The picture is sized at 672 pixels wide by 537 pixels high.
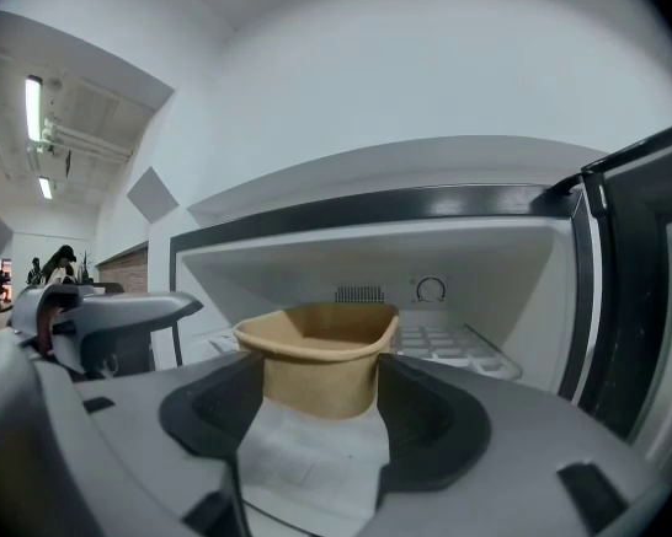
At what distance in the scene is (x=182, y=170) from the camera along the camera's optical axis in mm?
582

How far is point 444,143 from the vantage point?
357 mm

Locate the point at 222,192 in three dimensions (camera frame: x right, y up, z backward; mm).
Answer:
(-392, 269, -551)

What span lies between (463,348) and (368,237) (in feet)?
0.57

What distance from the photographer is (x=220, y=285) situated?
0.25m

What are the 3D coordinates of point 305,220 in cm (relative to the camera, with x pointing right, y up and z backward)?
(-2.2, 3.5, -13.2)

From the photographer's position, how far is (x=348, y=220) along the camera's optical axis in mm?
122

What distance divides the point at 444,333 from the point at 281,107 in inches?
29.01

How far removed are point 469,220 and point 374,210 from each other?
59mm

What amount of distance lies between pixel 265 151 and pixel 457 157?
545mm

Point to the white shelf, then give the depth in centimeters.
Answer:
[451, 342], 20.6 centimeters

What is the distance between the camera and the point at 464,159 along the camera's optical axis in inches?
16.01

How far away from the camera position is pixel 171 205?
605 millimetres

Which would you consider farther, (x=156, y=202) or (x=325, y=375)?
(x=156, y=202)

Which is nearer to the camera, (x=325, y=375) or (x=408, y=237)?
(x=325, y=375)

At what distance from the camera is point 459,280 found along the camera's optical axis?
267 millimetres

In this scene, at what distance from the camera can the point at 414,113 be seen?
13.94 inches

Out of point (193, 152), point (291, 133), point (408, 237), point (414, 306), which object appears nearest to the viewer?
point (408, 237)
